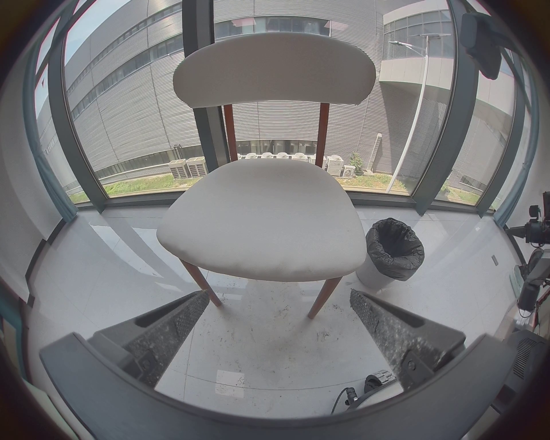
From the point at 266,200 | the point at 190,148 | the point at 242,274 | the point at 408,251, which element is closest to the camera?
the point at 242,274

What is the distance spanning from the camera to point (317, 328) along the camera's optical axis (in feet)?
1.548

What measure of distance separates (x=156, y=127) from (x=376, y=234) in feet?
3.957

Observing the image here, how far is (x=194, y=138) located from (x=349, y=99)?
2.565ft

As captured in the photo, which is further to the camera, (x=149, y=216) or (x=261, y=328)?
(x=149, y=216)

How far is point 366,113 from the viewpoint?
2.060ft

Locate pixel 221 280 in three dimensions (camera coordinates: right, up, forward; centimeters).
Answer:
(-23.4, -26.6, 61.1)

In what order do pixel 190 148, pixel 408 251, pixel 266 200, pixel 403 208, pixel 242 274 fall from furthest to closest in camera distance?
pixel 403 208 > pixel 190 148 > pixel 408 251 > pixel 266 200 > pixel 242 274

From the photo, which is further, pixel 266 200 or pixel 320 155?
pixel 320 155

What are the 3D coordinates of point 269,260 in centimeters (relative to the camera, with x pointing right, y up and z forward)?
(-0.7, -5.5, 20.0)

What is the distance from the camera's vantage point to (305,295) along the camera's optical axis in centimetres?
56.6

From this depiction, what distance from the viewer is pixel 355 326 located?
46.2cm

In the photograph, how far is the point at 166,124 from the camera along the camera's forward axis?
62.1 cm

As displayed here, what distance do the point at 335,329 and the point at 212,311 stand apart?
48.6 cm

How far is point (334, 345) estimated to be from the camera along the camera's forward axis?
41.9 cm

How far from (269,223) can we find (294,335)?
1.556 ft

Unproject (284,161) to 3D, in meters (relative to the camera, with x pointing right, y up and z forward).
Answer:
(0.027, 0.176, 0.424)

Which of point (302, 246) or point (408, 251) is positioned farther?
point (408, 251)

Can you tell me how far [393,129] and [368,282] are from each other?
2.901ft

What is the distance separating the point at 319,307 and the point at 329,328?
0.179 m

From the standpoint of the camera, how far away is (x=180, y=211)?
0.263 m

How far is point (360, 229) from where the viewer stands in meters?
0.247

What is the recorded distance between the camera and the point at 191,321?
0.227 feet
